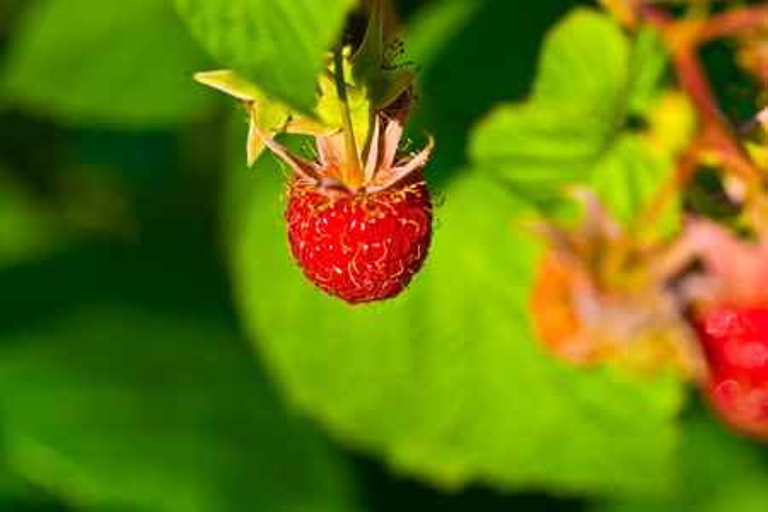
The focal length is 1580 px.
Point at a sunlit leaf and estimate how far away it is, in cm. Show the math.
Pixel: (587, 120)
Endpoints: (512, 185), (664, 55)
Size in the image = √((664 − 512)² + (185 − 55)²) = 200 px
Physical size ≈ 2.2 cm
Depth = focal length × physical size / size in the image = 1580 × 2.2 / 200 = 17.4 cm
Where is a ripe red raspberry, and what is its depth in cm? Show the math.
Pixel: (360, 238)
Endpoints: (289, 238), (430, 239)
Size in the image = √((430 − 289)² + (239 − 238)²) = 141 px
Physical size ≈ 1.4 cm
Depth = focal length × physical size / size in the image = 1580 × 1.4 / 141 = 15.7 cm
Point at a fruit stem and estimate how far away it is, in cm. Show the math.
Pixel: (347, 127)
Endpoints: (337, 46), (355, 188)
Size in the image = √((355 − 337)² + (188 − 46)²) = 143 px
Physical size ≈ 1.3 cm
Depth = focal length × physical size / size in the image = 1580 × 1.3 / 143 = 14.4 cm
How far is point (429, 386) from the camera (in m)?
0.254
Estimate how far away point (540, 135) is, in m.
0.174
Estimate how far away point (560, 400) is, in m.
0.252
